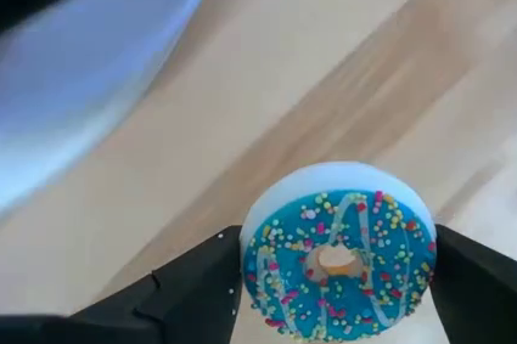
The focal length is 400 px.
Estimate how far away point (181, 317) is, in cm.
6.4
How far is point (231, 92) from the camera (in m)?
0.161
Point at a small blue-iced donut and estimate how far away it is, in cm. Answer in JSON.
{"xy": [338, 235], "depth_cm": 8.7}
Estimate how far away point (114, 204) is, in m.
0.158
